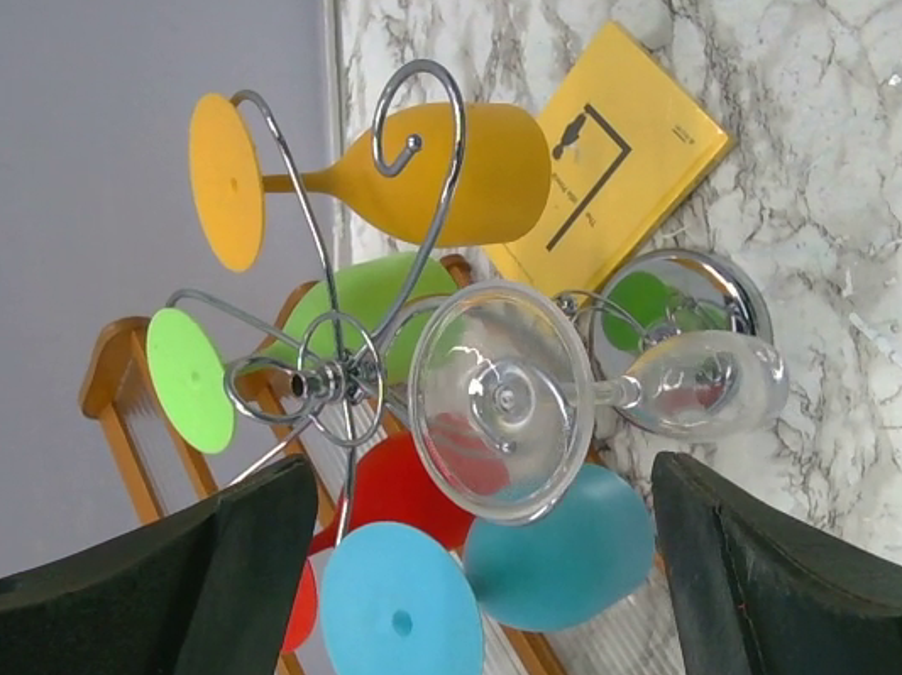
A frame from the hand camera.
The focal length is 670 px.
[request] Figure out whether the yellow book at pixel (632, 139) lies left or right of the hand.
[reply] right
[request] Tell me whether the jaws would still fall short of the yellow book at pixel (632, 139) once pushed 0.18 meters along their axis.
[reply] yep
